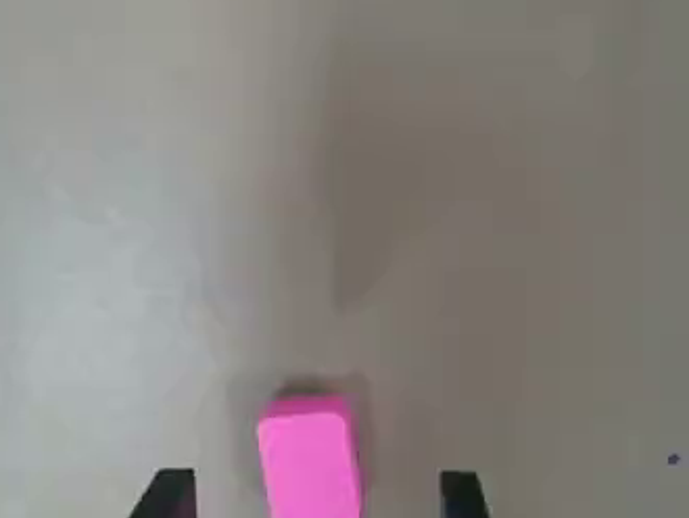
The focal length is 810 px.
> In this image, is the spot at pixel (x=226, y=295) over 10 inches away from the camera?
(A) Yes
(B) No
B
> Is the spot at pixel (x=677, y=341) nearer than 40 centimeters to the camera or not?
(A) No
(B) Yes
B
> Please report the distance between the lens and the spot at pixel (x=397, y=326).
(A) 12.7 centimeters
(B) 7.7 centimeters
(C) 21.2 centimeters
C
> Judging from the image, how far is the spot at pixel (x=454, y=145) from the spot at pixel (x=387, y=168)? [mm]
18 millimeters
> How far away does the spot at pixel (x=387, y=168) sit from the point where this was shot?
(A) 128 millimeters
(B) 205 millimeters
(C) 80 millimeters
B
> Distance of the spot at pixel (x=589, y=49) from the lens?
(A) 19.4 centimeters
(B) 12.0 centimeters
A
